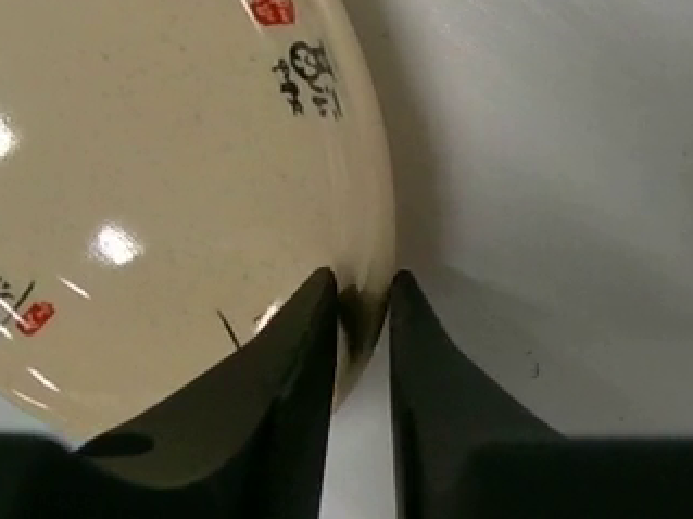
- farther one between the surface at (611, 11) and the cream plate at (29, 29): the cream plate at (29, 29)
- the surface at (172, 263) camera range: 178 millimetres
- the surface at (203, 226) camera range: 168 millimetres
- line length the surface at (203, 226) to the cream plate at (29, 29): 51 millimetres
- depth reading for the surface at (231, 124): 153 millimetres
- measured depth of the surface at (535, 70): 127 millimetres
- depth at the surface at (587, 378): 151 millimetres
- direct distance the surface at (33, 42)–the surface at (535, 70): 99 millimetres
